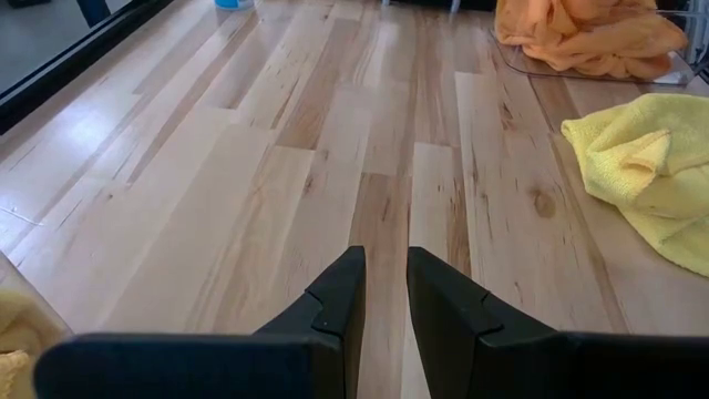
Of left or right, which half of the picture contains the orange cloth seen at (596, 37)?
right
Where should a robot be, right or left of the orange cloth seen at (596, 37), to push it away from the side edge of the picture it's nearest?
right
